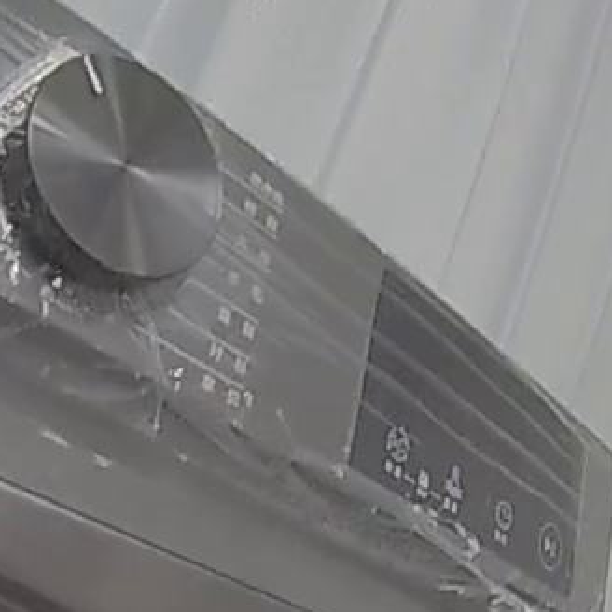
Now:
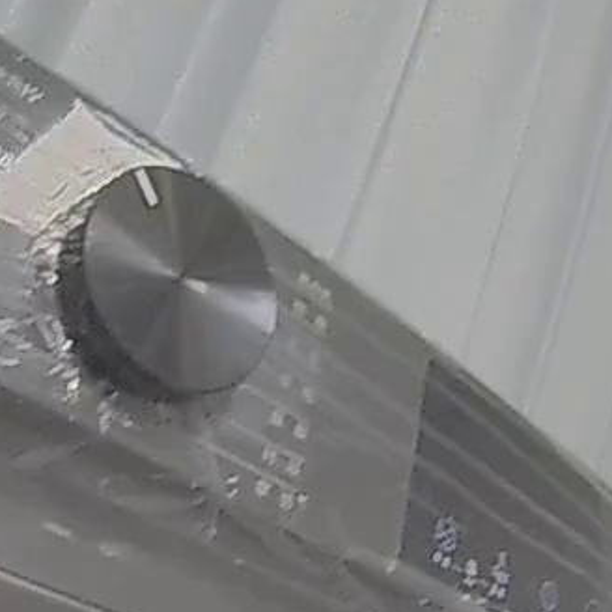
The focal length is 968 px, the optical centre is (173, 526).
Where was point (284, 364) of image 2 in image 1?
[232, 261]
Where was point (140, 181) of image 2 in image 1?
[86, 69]
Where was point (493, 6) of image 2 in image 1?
out of view
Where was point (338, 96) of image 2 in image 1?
[318, 38]
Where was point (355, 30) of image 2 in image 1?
out of view
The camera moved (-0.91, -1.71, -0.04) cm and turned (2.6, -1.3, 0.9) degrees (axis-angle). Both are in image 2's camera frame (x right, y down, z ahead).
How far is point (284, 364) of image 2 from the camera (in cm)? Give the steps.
Same point in image 1: (232, 261)
Lens distortion: small
Corrected for the turn = (232, 261) rotated by (-2.6, 1.3, -0.9) degrees = (249, 306)
Parallax in y = 306 - 364 = -58 px
Pixels from centre = 306 - 526 = -220 px
Depth = (focal length * move down - pixels from centre * move ahead) / parallax = (968 * (-1.71) - (-220) * (-0.04)) / (-58) = (-1655.28 - 8.8) / (-58) = -1664.08 / (-58) = 28.7 cm
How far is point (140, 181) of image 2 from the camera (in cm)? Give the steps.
Same point in image 1: (86, 69)
Lens distortion: too large to triangulate
Estimated depth: about 23.8 cm
